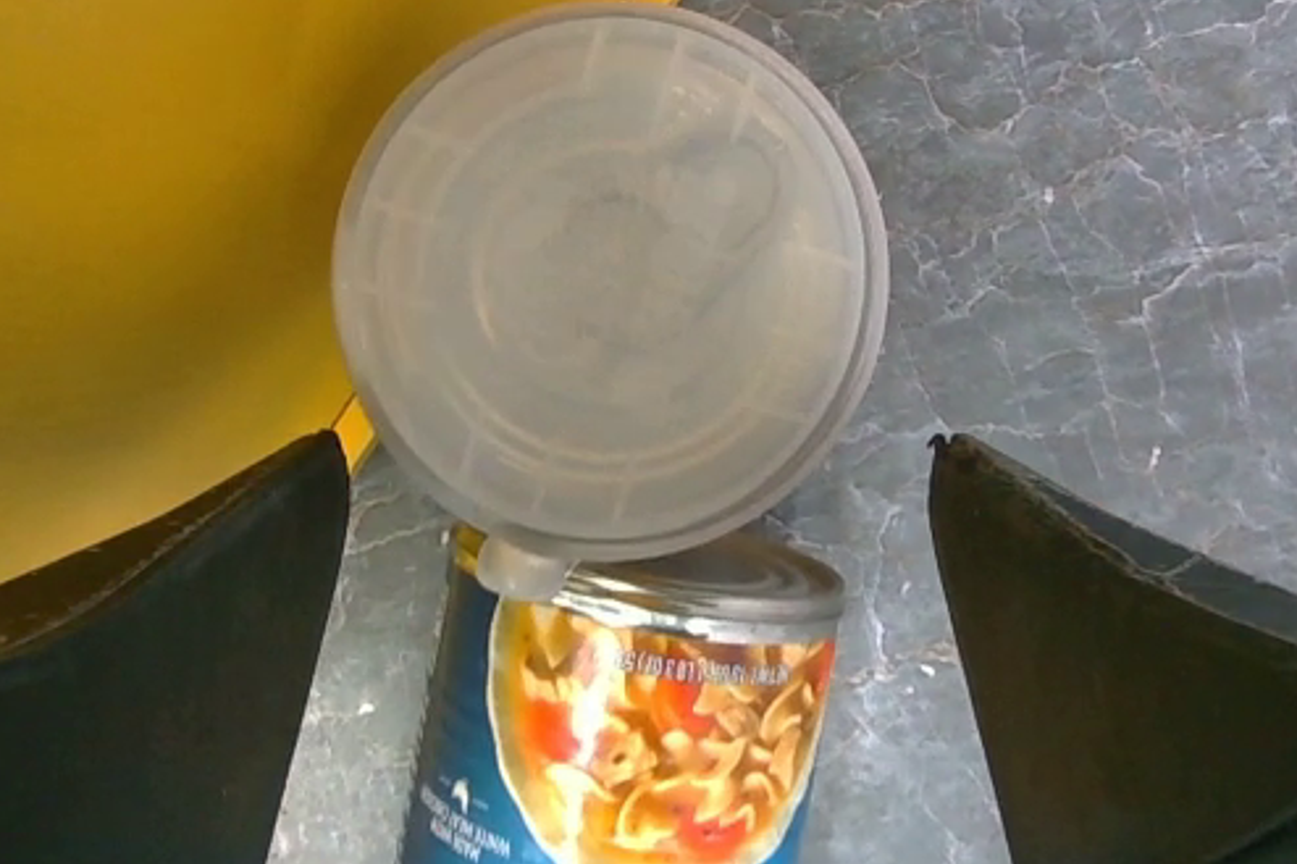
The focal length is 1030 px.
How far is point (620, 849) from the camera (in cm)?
17.8
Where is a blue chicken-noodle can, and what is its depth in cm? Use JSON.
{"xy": [623, 770], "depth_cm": 17.8}
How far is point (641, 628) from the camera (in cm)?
17.8
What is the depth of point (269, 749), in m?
0.120
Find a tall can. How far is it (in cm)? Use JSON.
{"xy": [607, 279], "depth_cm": 12.0}
